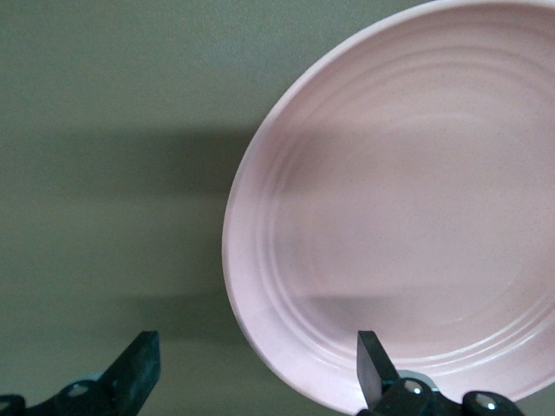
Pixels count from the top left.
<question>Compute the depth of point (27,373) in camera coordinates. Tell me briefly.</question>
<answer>Close to 18.9cm.</answer>
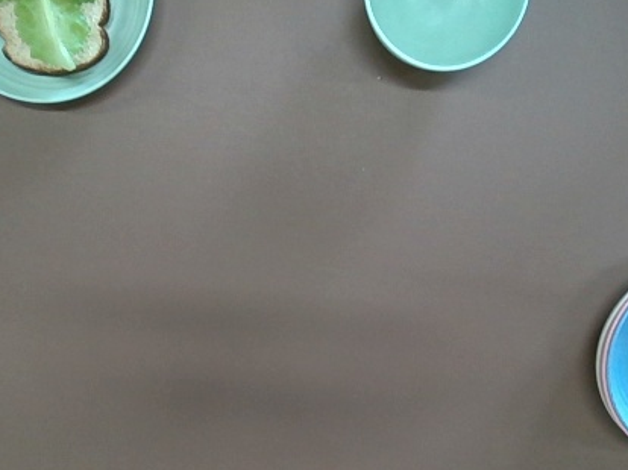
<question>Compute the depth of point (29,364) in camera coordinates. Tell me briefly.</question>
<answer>Close to 55.2cm.</answer>
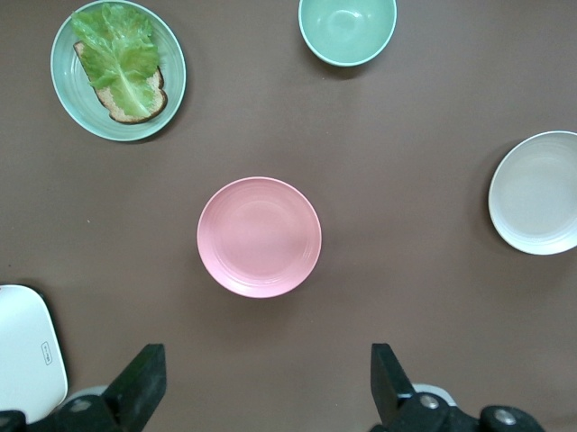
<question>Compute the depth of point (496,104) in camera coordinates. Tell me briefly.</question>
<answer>Close to 54.7cm.</answer>
